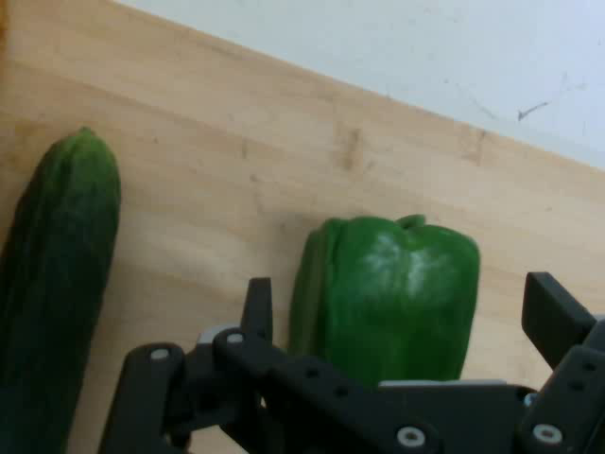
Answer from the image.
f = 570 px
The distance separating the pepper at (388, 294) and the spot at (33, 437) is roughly 0.13 m.
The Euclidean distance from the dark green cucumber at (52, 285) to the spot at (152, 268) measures 0.04 m.
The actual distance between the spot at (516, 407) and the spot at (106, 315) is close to 0.17 m.
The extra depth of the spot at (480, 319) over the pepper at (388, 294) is 0.07 m.
